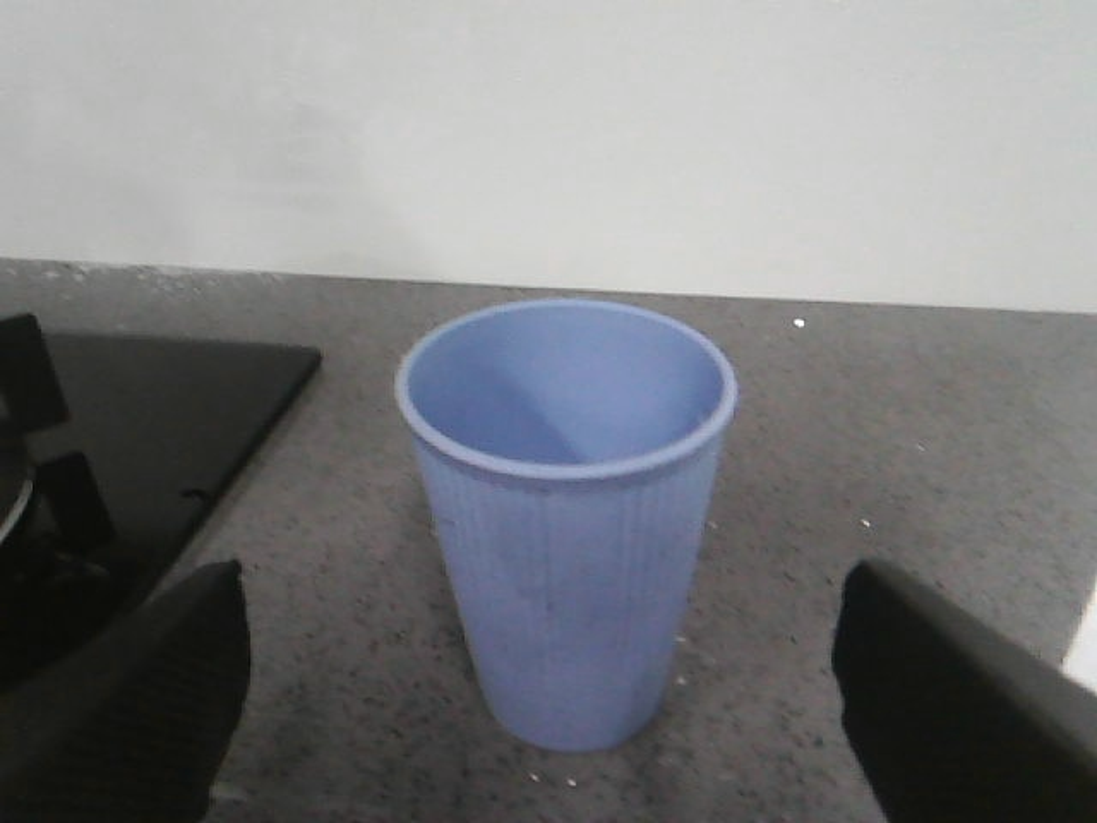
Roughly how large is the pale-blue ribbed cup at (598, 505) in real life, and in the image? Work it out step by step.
True size ≈ 12.0 cm
Opposite edges: (540, 300), (657, 707)
Size in the image = √((657 - 540)² + (707 - 300)²) = 423 px
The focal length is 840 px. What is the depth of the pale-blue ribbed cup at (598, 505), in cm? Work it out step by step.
Distance from the camera = focal length × true size / size in the image = 840 × 12.0 / 423 = 23.8 cm
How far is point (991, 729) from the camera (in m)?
0.078
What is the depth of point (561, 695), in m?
0.212
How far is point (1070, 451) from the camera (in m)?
0.366
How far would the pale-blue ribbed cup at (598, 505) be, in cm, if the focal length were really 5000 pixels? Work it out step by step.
Distance from the camera = focal length × true size / size in the image = 5000 × 12.0 / 423 = 141.8 cm
